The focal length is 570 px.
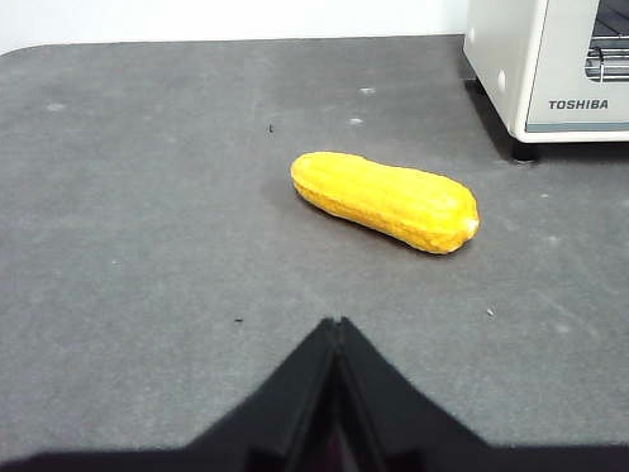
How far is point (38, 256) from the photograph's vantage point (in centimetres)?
36.3

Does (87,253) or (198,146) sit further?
(198,146)

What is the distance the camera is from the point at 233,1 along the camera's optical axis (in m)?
0.71

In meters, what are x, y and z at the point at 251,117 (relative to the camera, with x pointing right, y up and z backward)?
(-0.058, 0.110, -0.530)

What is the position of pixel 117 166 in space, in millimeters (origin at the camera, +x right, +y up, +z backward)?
(-155, 55, -459)

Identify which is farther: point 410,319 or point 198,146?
point 198,146

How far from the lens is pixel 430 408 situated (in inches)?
3.50

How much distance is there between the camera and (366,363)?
105mm

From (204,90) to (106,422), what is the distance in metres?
0.40

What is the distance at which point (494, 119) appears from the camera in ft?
1.66

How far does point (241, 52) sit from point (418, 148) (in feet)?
1.05

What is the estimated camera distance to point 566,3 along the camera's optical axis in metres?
0.35

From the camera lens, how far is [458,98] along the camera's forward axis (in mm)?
549

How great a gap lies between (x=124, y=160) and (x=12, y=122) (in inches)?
5.94

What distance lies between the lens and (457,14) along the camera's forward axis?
719mm

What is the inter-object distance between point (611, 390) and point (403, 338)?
0.10m

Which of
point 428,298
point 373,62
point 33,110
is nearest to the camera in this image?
point 428,298

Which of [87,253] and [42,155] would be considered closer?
[87,253]

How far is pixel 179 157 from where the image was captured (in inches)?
18.41

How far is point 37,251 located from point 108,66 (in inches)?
14.15

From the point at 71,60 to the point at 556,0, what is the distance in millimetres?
547

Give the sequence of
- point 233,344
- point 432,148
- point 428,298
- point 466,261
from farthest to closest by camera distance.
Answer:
point 432,148 → point 466,261 → point 428,298 → point 233,344

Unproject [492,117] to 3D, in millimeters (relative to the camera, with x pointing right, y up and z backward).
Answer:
(160, 107, -508)
